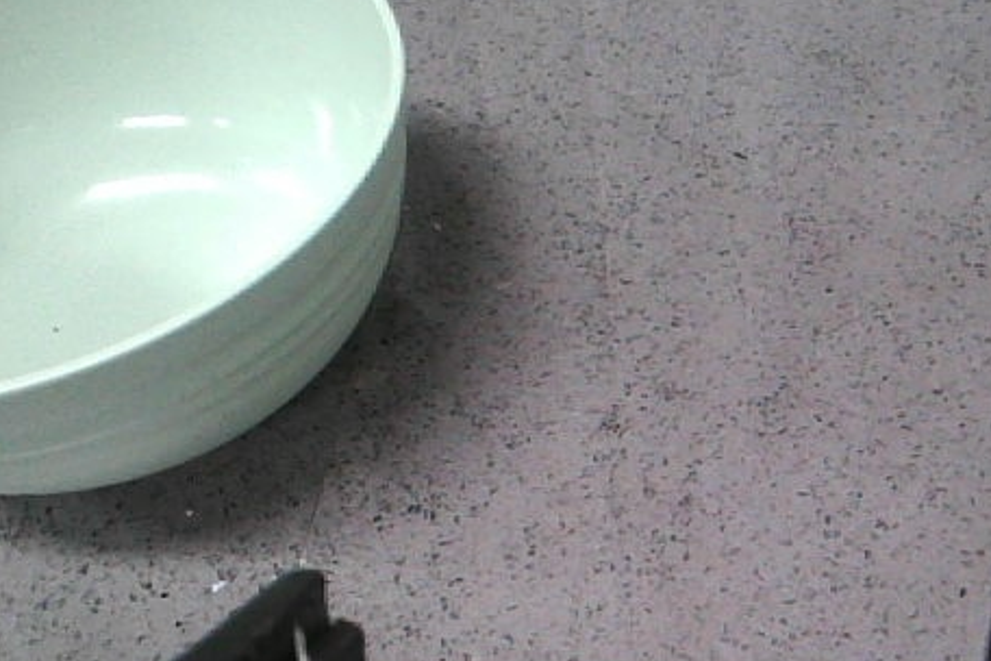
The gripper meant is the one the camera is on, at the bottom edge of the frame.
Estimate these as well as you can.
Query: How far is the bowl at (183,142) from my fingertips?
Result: Approximately 0.322 m.
